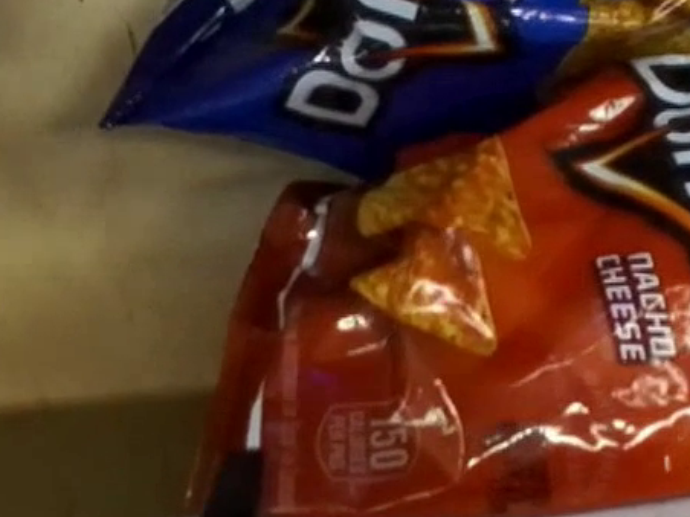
Q1. Estimate the distance that separates the spot at pixel (106, 479) and the spot at pixel (106, 450). I need it in centimetres. A rough figure will do. Say it as you would aloud.
A1. one centimetre

Q2. closer one? the spot at pixel (687, 183) / the spot at pixel (106, 450)
A2. the spot at pixel (687, 183)

Q3. Report the point-to-point distance between the spot at pixel (274, 46) and the spot at pixel (362, 351). I need it in centimetres. A rough figure will do. Say it as you would aloud.
A3. eight centimetres

Q4. Pick the nearer of the spot at pixel (274, 46) and the spot at pixel (130, 0).
A4. the spot at pixel (274, 46)

Q5. Which is nearer to us in this shot, the spot at pixel (106, 479) or the spot at pixel (463, 0)?
A5. the spot at pixel (463, 0)

Q6. what depth is the spot at pixel (362, 351) at
I need it in centimetres. A rough figure will do. Say it as you would aloud.
A6. twenty-two centimetres

